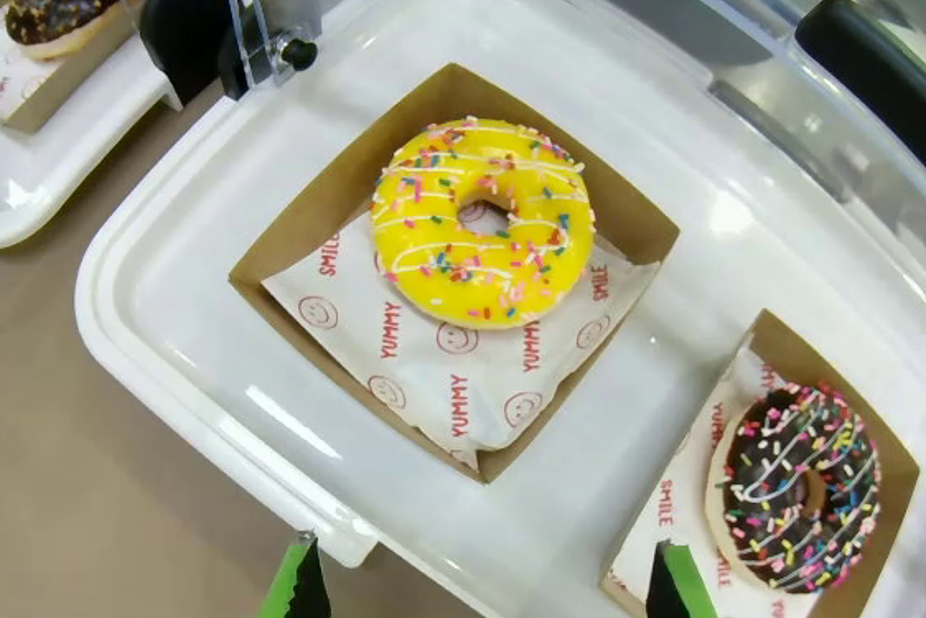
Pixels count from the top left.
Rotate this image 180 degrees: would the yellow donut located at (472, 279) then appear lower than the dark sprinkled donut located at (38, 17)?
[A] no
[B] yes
[A] no
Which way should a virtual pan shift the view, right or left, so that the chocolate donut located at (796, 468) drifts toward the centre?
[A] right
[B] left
[A] right
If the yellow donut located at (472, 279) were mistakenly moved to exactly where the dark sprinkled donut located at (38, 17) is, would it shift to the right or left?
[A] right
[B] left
[B] left
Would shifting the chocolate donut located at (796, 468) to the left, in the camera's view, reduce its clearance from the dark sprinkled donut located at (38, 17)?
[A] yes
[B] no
[A] yes
